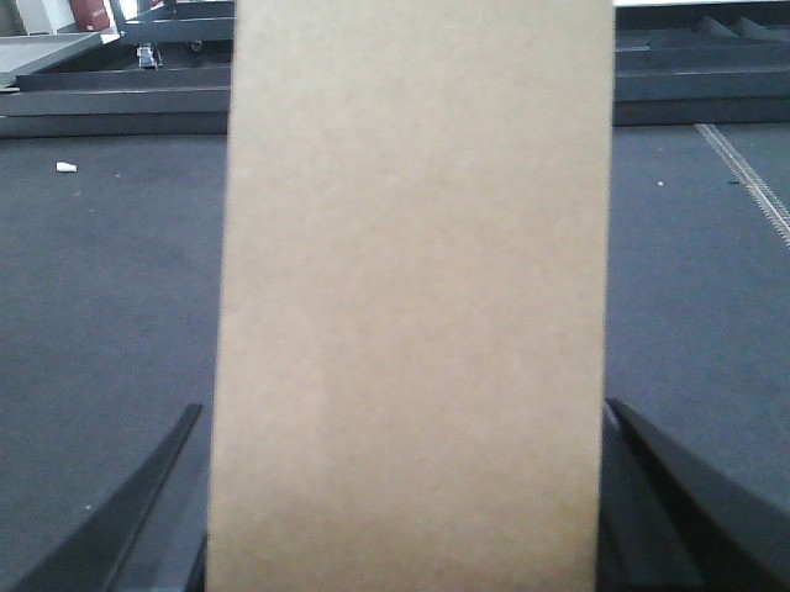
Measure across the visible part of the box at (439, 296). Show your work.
Actual span ≈ 5.4 cm
Edges: (221, 289), (603, 302)
Span in the image = sqrt((603 - 221)^2 + (302 - 289)^2) = 382 px
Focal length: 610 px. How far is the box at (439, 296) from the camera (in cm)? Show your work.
Distance from the camera = focal length * actual span / span in the image = 610 * 5.4 / 382 = 8.6 cm
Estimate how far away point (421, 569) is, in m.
0.086
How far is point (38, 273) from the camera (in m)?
0.733
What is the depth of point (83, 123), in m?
1.081
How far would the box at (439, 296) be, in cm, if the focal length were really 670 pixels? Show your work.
Distance from the camera = focal length * actual span / span in the image = 670 * 5.4 / 382 = 9.5 cm
